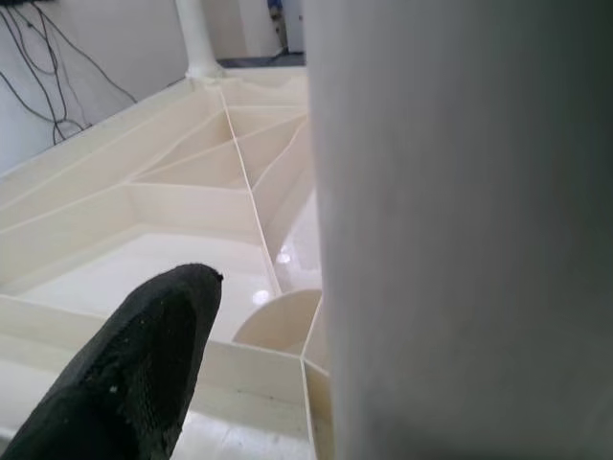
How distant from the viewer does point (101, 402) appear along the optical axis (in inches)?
2.40

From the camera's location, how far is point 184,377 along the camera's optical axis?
0.076m

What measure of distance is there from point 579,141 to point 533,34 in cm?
2.1

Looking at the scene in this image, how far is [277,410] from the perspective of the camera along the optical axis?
140 millimetres

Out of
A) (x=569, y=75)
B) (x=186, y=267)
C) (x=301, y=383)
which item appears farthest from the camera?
(x=301, y=383)

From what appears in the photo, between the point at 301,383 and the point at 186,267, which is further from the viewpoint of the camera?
the point at 301,383

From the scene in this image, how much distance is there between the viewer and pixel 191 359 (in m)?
0.079

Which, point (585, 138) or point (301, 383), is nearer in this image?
point (585, 138)

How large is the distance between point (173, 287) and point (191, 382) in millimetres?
19

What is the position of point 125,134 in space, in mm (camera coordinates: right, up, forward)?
(-186, 94, 397)

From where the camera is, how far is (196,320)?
3.23 inches

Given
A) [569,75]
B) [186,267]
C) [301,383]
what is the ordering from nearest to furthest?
1. [569,75]
2. [186,267]
3. [301,383]

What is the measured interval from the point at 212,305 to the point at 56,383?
34 mm

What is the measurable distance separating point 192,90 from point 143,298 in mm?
497

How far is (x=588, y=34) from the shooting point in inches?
2.61

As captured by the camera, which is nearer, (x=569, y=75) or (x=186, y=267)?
(x=569, y=75)

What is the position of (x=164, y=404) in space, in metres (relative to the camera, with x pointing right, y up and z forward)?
(-0.026, -0.032, 0.070)

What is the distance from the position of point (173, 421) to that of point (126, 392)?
0.012m

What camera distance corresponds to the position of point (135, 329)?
0.226 ft

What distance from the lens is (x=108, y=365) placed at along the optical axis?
6.4cm

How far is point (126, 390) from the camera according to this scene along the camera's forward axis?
0.212ft

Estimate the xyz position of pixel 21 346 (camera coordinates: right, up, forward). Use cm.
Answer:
(-13.7, -5.8, 18.6)
